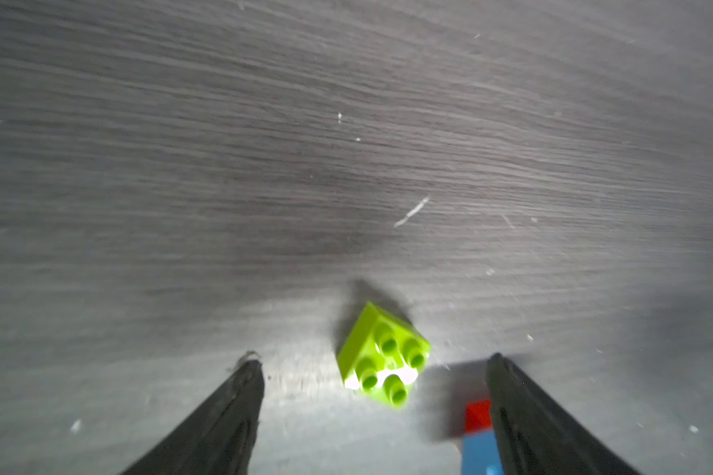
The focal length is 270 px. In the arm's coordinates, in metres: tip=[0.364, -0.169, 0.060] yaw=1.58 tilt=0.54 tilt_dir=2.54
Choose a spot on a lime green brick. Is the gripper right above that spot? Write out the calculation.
Lime green brick: pixel (382, 355)
Spot straight below the gripper: (350, 339)
Error right in the image ≈ 0.012 m
Error up in the image ≈ -0.004 m
Image right, in the arm's axes = (cos(yaw), sin(yaw)) = (cos(1.58), sin(1.58)) = (-0.009, 1.000)
Image up, in the arm's axes = (-sin(yaw), cos(yaw)) = (-1.000, -0.009)
Move = error right · image right + error up · image up = 0.012 · (-0.009, 1.000) + (-0.004) · (-1.000, -0.009) = (0.004, 0.012) m
New position = tip + move = (0.364, -0.169) + (0.004, 0.012) = (0.368, -0.157) m
Distance to move = √(0.004² + 0.012²) = 0.013 m
Lined up (within 0.02 m)? 0.013 < 0.02, so yes
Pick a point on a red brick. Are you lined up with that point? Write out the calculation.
Red brick: pixel (477, 415)
Spot straight below the gripper: (350, 339)
Error right in the image ≈ 0.076 m
Error up in the image ≈ -0.056 m
Image right, in the arm's axes = (cos(yaw), sin(yaw)) = (cos(1.58), sin(1.58)) = (-0.009, 1.000)
Image up, in the arm's axes = (-sin(yaw), cos(yaw)) = (-1.000, -0.009)
Move = error right · image right + error up · image up = 0.076 · (-0.009, 1.000) + (-0.056) · (-1.000, -0.009) = (0.055, 0.077) m
New position = tip + move = (0.364, -0.169) + (0.055, 0.077) = (0.419, -0.092) m
Distance to move = √(0.055² + 0.077²) = 0.095 m
Lined up (within 0.02 m)? 0.095 ≥ 0.02, so no
